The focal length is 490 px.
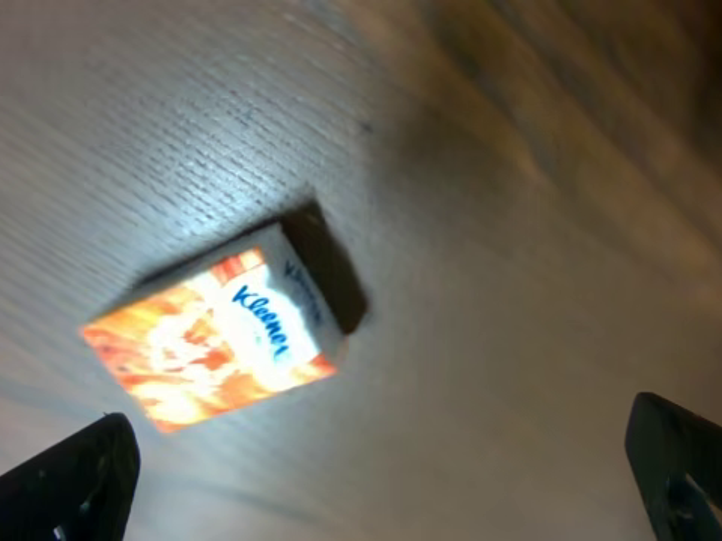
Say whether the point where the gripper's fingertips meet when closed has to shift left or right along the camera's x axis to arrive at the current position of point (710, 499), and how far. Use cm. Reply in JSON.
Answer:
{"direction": "right", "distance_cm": 5.2}

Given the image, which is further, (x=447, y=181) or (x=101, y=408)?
(x=101, y=408)

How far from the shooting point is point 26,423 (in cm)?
22.6

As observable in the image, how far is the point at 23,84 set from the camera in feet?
0.53

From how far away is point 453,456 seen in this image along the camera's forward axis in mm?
202

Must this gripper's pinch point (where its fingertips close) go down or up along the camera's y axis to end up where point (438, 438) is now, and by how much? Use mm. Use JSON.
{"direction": "down", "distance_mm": 34}

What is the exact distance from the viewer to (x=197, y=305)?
15.4 centimetres

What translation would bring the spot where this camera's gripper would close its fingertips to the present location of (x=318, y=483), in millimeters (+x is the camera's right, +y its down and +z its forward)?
(-20, 61, 123)

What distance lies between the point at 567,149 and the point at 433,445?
12.6 centimetres

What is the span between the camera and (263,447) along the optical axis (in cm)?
21.3

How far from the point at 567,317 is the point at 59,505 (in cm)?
15.4

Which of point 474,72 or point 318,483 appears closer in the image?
point 474,72

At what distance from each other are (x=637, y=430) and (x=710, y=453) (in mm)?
19

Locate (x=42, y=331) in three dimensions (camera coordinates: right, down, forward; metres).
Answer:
(-0.131, 0.025, 0.202)

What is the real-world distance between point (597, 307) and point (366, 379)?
8.9cm

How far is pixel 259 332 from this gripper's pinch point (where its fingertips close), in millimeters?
71

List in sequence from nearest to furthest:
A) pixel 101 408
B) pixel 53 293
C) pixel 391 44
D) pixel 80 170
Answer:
1. pixel 391 44
2. pixel 80 170
3. pixel 53 293
4. pixel 101 408

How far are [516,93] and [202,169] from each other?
0.10m

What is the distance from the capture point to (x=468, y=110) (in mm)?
147

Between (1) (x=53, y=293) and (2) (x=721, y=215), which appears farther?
(1) (x=53, y=293)

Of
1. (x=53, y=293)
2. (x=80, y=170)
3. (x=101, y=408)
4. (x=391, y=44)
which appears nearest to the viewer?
(x=391, y=44)

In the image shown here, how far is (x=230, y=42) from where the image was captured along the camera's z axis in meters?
0.15

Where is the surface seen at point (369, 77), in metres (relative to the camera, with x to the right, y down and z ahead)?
(0.003, -0.058, 0.147)

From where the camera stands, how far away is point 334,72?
147 mm

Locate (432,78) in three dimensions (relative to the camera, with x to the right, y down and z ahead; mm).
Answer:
(21, -57, 145)

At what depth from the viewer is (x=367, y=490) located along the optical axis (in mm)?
216
